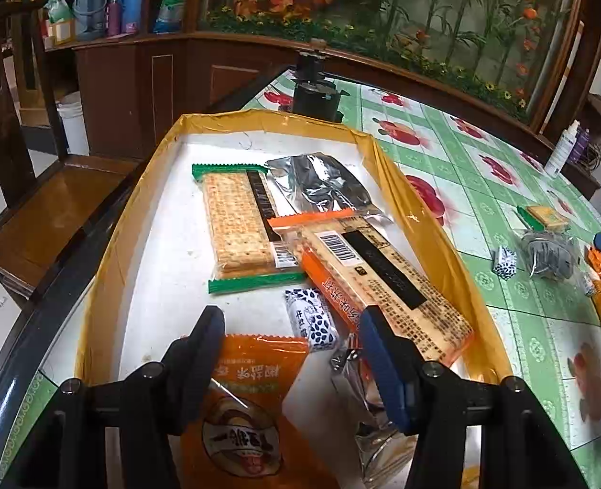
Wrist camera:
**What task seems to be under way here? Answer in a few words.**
Sorting or picking up packaged snacks

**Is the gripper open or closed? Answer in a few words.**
It is open.

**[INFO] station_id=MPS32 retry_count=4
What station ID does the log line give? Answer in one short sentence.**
The station ID is MPS32.

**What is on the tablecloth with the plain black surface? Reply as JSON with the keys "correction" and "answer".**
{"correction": "The tablecloth is not plain black; it is green and white with red fruit or flower designs.", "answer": "A white bottle and some small wrapped items are among the things on it."}

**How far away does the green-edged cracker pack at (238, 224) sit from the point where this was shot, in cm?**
17.6 cm

